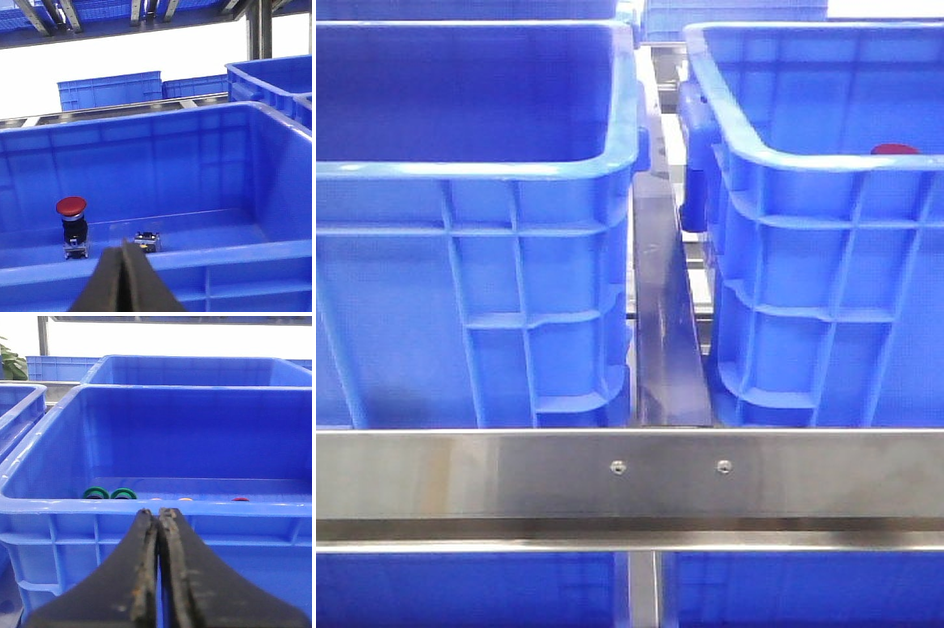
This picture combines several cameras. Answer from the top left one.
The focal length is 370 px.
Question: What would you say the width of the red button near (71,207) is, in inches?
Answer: About 1.6 inches.

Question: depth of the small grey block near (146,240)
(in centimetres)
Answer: About 45.0 centimetres.

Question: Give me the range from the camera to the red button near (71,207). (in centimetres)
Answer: About 46.2 centimetres.

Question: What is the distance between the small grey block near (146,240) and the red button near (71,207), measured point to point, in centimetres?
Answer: About 10.1 centimetres.

